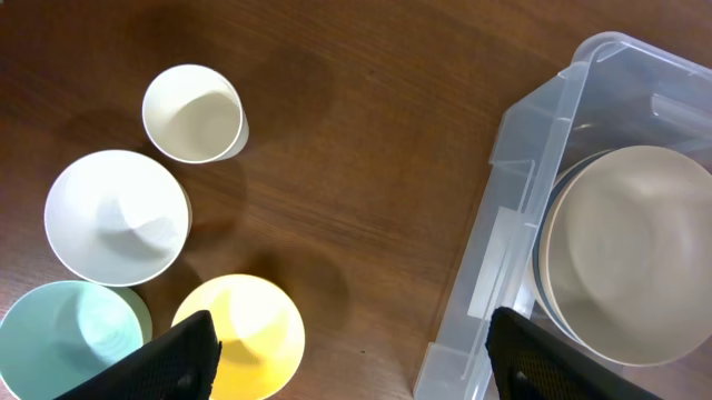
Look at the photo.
From the wrist camera's view, if the gripper slides right, is it moving away from or toward the teal cup at 75,326?
(1) toward (2) away from
2
Is the statement 'the teal cup at 75,326 is to the left of the gripper, as the camera sees it' true or false?
(1) true (2) false
1
